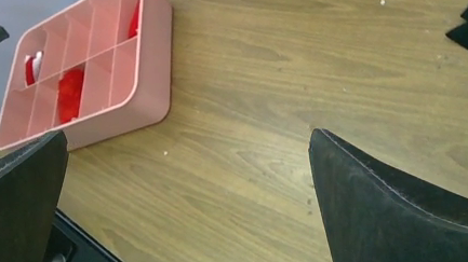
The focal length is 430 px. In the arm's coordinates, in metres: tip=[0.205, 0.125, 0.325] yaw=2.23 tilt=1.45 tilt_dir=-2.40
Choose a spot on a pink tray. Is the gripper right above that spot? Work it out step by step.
Pink tray: pixel (116, 110)
Where the gripper would land: (395, 260)
Offset right in the picture ≈ -0.280 m
Offset up in the picture ≈ 0.199 m
Picture right, in the arm's axes = (cos(yaw), sin(yaw)) = (cos(2.23), sin(2.23)) = (-0.612, 0.790)
Picture up, in the arm's axes = (-sin(yaw), cos(yaw)) = (-0.790, -0.612)
Move = offset right × picture right + offset up × picture up = -0.280 × (-0.612, 0.790) + 0.199 × (-0.790, -0.612) = (0.014, -0.343) m
Target = tip + move = (0.205, 0.125) + (0.014, -0.343) = (0.219, -0.218) m
Distance to move = √(0.014² + (-0.343)²) = 0.343 m
Lined up (within 0.02 m)? 0.343 ≥ 0.02, so no
